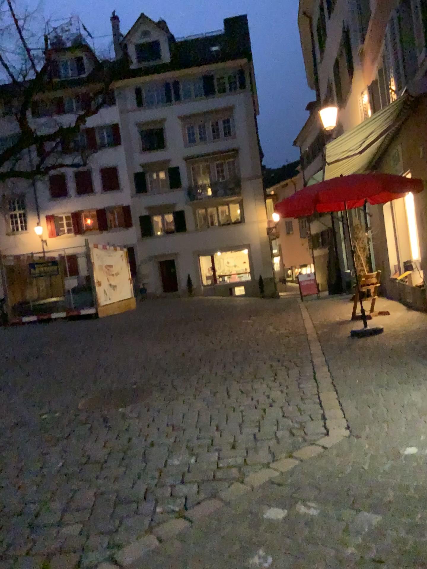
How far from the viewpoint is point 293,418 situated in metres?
3.54

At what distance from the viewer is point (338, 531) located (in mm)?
2057

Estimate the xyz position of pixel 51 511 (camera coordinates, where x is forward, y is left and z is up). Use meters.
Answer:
(2.64, 0.90, -1.30)

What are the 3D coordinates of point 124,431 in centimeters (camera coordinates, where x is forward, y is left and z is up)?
(372, 69, -121)

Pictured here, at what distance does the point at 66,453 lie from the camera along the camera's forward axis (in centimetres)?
342

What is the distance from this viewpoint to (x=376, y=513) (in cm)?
214

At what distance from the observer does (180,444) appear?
10.9 ft

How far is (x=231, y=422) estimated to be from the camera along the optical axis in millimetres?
3625

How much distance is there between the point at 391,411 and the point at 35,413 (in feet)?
10.2

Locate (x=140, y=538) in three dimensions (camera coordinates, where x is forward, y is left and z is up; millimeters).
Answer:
(2270, 348, -1248)

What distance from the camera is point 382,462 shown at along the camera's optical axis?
261 cm

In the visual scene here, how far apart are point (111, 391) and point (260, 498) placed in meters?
2.75

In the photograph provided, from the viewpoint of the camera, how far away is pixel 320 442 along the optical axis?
3.02m

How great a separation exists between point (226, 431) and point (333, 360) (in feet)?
5.97

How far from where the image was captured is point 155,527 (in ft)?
7.70
